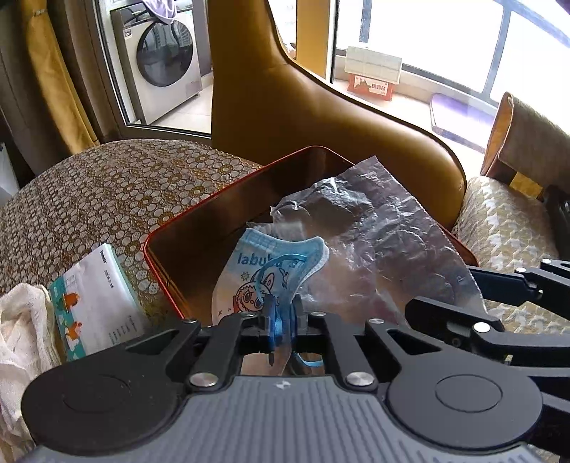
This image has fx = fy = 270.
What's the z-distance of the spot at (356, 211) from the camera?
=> It's about 18.5 centimetres away.
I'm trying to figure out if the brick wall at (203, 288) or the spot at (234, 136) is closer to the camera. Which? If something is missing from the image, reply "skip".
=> skip
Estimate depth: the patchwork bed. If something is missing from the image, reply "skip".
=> skip
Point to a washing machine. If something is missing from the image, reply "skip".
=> (163, 60)
